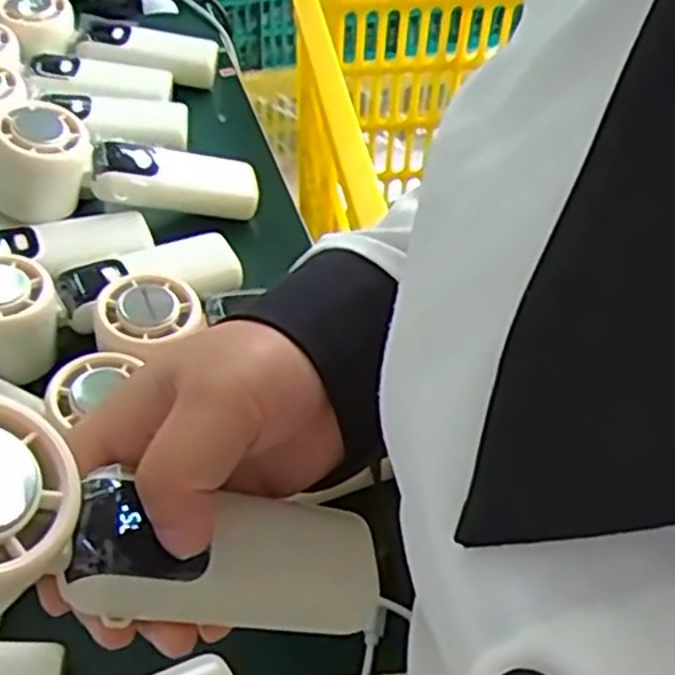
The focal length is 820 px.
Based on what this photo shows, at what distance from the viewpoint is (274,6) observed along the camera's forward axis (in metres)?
1.196

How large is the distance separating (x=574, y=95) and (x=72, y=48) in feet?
1.823

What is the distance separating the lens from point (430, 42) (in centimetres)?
74.1

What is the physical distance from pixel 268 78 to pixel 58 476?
43.82 inches

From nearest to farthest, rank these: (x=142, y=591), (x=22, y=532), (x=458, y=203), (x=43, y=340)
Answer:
(x=458, y=203) < (x=22, y=532) < (x=142, y=591) < (x=43, y=340)

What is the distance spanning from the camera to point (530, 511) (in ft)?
0.451

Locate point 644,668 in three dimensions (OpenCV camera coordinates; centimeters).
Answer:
(4.4, 4.8, 11.8)

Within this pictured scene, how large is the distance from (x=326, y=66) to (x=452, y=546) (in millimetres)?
642

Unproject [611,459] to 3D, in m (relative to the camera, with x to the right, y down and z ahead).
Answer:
(0.043, 0.019, 0.129)

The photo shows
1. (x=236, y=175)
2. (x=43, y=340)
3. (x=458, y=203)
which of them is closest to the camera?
(x=458, y=203)

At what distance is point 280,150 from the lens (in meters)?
1.340

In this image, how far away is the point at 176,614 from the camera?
9.72 inches

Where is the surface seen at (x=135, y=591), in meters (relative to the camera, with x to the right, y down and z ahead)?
(-0.058, 0.073, 0.235)

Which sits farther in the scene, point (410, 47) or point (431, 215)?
point (410, 47)

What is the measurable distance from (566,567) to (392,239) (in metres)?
0.173

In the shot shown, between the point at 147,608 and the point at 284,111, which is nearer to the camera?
the point at 147,608

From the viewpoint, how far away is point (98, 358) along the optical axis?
40.8cm

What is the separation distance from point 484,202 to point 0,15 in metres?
0.569

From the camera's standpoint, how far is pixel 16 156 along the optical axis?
1.532 feet

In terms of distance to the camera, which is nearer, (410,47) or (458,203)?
(458,203)

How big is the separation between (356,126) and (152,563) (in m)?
0.612

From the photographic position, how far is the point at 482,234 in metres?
0.168

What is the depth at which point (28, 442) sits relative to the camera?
8.74 inches
